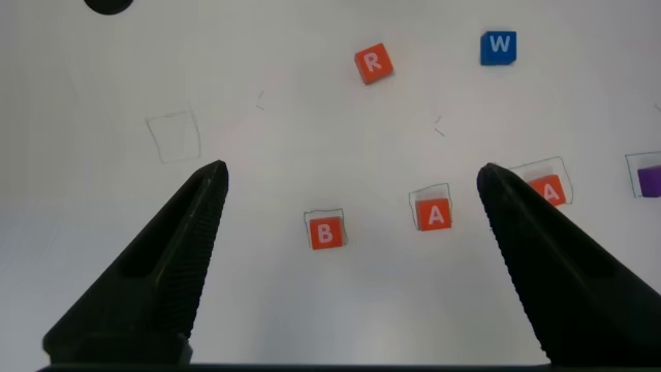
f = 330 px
grip width for the block at (x=373, y=60) - 3.3 centimetres
